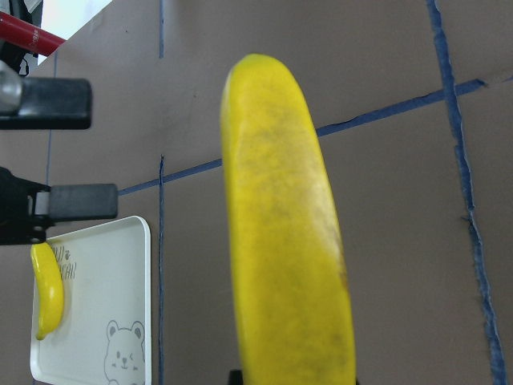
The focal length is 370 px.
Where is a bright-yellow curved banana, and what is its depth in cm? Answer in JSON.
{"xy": [292, 304], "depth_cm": 10.9}
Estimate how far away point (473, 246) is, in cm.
29.6
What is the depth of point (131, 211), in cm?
60.1
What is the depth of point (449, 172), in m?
0.31
